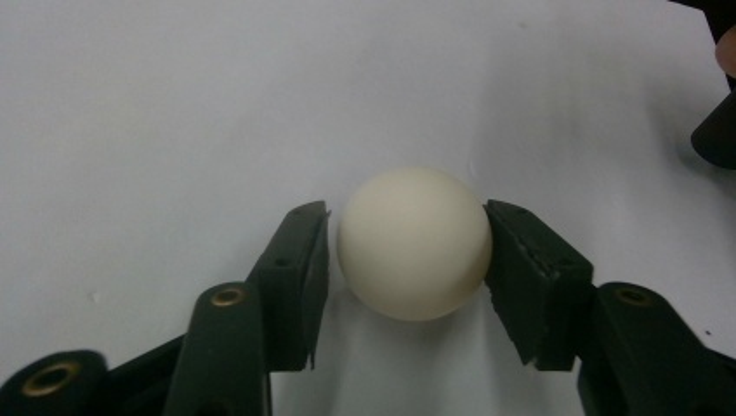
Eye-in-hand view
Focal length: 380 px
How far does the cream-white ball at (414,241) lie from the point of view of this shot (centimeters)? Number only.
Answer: 7.2
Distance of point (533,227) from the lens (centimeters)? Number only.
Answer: 8.2
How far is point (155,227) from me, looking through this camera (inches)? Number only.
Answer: 4.6
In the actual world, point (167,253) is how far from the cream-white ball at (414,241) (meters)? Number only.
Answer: 0.080
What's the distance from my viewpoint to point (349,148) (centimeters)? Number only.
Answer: 14.6
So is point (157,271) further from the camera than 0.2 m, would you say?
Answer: no
